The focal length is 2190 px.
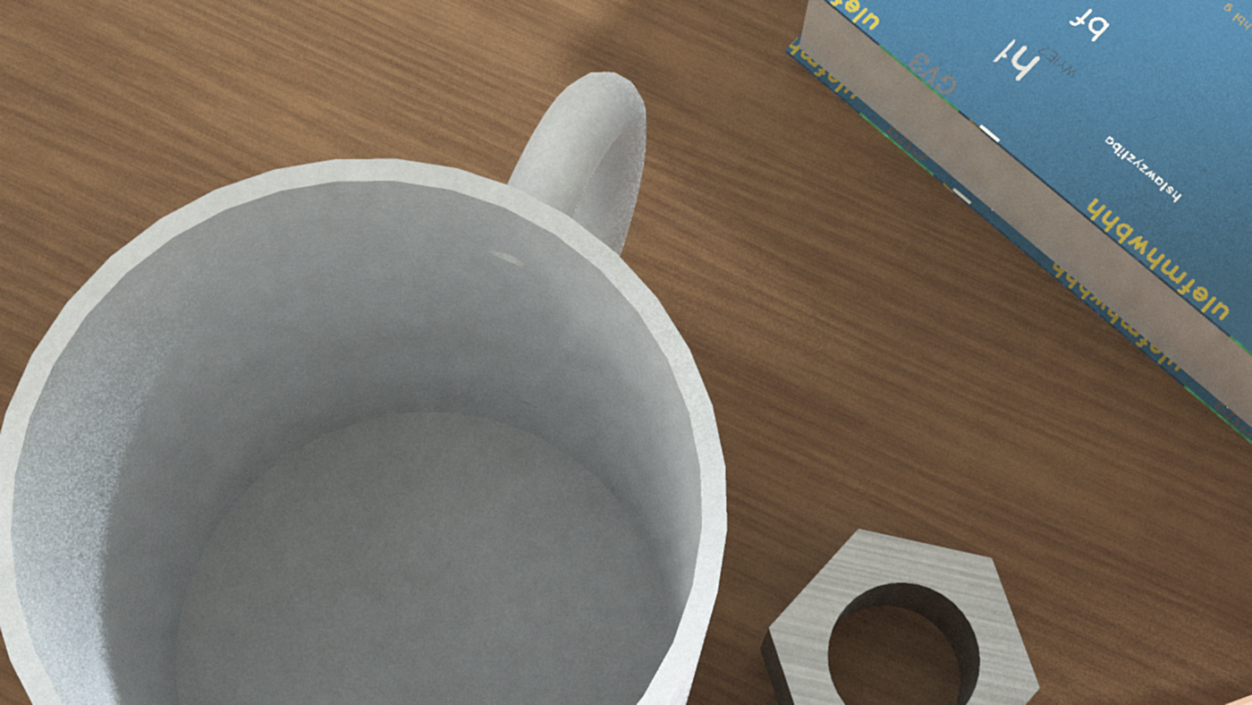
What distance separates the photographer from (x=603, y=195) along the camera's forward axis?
343mm

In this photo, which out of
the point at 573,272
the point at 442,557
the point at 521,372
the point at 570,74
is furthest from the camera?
the point at 570,74

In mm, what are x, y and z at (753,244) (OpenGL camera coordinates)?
(23, 19, -394)

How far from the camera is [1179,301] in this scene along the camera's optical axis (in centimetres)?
36.8

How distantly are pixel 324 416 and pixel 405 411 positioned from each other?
0.02m

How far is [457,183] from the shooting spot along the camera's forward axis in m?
0.28

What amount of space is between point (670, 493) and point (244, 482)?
0.09 meters

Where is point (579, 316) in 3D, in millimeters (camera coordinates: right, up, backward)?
(-6, 5, -299)

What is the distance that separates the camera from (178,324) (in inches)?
11.71

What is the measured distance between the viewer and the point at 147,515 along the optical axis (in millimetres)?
332

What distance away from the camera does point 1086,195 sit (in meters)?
0.37

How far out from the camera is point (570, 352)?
319 mm

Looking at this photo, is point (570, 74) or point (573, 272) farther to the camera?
point (570, 74)

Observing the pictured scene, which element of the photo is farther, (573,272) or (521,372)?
(521,372)

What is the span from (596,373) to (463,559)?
0.222ft

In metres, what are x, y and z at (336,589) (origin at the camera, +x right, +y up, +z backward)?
(-0.049, -0.040, -0.371)

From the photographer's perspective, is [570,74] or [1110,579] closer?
[1110,579]

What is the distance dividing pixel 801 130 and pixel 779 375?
0.05 metres

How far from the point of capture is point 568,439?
0.37m

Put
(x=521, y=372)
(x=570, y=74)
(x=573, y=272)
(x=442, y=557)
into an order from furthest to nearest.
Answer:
(x=570, y=74)
(x=442, y=557)
(x=521, y=372)
(x=573, y=272)

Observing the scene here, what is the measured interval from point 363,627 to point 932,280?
11.8cm

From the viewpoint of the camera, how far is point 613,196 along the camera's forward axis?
0.34 meters
